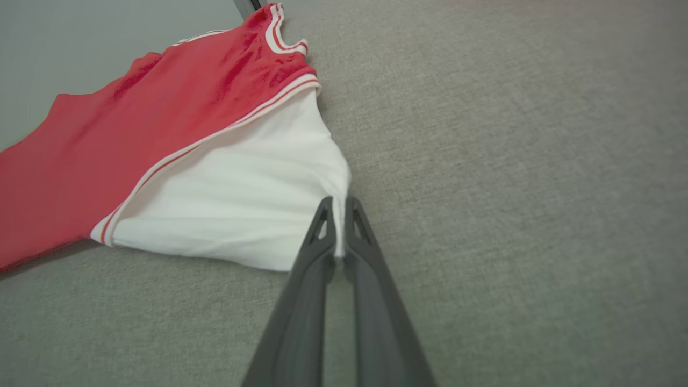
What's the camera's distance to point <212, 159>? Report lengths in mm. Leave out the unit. 154
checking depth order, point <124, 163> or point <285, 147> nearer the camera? point <285, 147>
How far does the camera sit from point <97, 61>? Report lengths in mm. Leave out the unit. 646
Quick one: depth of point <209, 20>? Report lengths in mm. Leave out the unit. 624
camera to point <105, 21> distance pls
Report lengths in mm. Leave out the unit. 589
